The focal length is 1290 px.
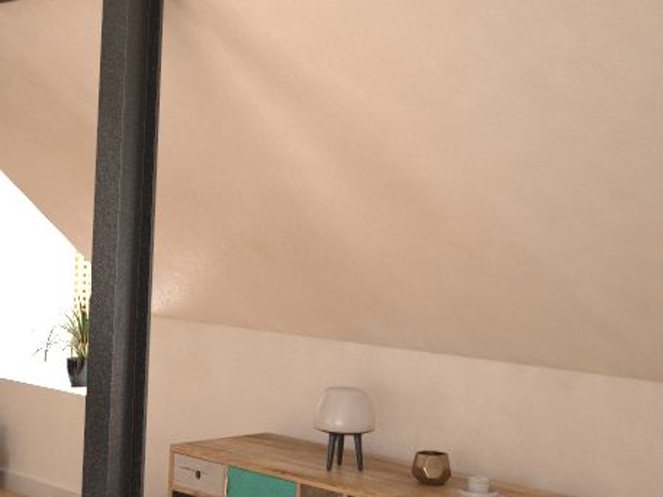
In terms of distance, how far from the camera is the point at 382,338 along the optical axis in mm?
5354

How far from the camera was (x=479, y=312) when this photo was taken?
15.6 ft

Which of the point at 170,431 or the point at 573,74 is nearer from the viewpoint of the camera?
the point at 573,74

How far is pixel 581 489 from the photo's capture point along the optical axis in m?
4.74

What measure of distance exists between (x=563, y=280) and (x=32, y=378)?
4.08 meters

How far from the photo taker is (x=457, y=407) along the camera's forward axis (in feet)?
16.9

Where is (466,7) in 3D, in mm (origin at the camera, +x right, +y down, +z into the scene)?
(362, -646, 3423)

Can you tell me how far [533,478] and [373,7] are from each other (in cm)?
209

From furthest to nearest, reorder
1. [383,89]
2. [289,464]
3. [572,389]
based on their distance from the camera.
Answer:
[289,464] → [572,389] → [383,89]

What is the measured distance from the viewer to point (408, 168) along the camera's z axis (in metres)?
4.21

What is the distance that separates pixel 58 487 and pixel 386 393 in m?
2.46

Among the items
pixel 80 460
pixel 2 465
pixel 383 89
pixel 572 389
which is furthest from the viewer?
pixel 2 465

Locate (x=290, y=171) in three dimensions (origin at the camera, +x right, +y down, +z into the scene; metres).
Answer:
(-0.15, -0.28, 4.61)

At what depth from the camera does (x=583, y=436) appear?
473cm

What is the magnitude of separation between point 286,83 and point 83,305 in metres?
4.03

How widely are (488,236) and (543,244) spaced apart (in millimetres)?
210

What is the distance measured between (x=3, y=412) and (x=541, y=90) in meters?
4.83

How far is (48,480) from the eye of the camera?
23.4 ft

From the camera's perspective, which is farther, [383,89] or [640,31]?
[383,89]

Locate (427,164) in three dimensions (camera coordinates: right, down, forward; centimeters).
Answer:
(31, -27, 413)

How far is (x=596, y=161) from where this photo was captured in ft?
12.1

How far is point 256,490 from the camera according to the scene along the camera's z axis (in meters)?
5.07

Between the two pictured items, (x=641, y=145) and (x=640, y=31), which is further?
(x=641, y=145)
